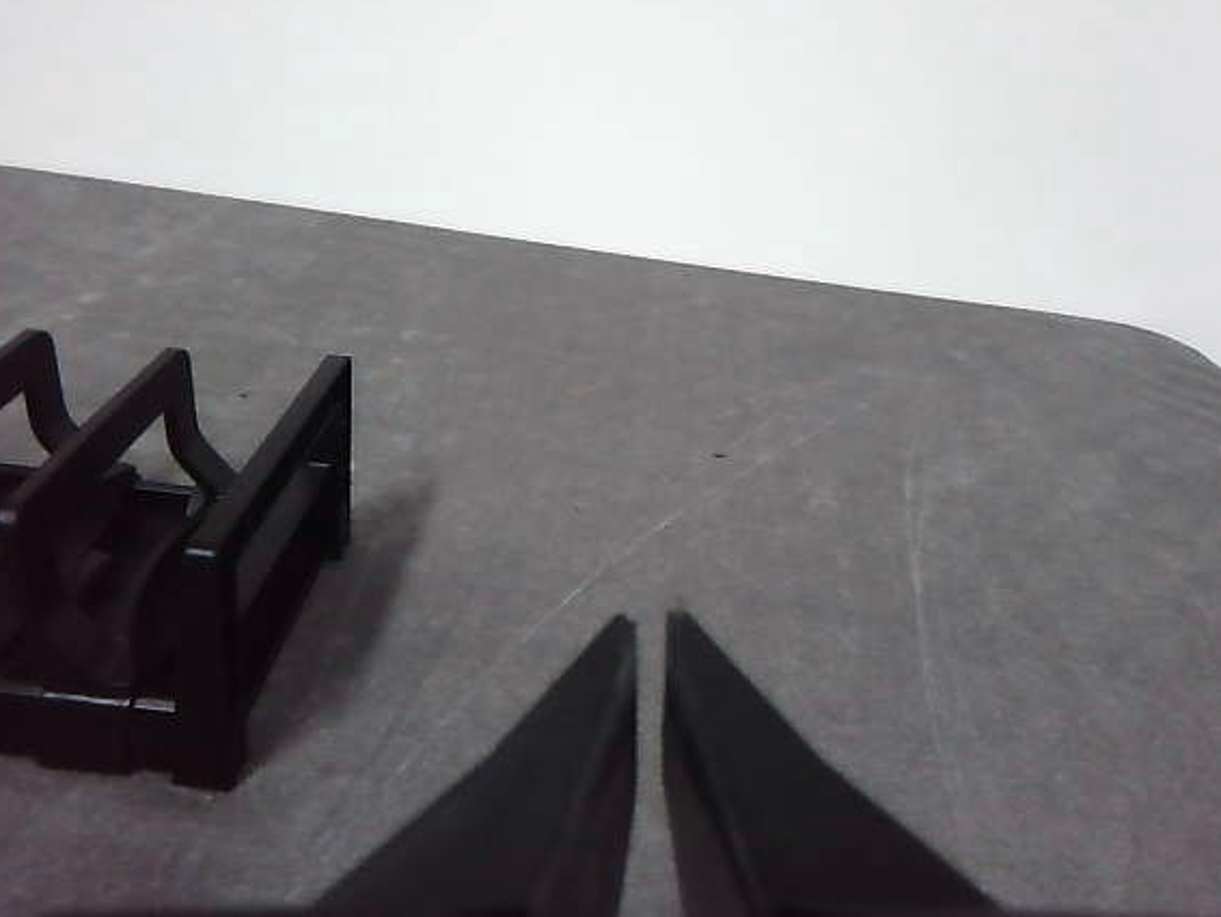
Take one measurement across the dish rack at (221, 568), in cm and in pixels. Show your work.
Physical size: about 12.6 cm
Opposite edges: (118, 773), (154, 358)
Size in the image = sqrt((154 - 118)^2 + (773 - 358)^2) = 417 px
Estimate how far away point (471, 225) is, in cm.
72.5
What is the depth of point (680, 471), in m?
0.45
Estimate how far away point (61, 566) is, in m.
0.26
